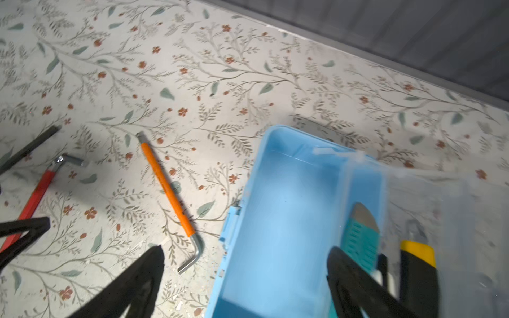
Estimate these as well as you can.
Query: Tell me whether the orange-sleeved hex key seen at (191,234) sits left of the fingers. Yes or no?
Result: yes
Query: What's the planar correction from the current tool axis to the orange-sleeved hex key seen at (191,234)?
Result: left: 7.3 cm, down: 12.0 cm
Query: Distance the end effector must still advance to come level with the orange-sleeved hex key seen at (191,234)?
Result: ~11.7 cm
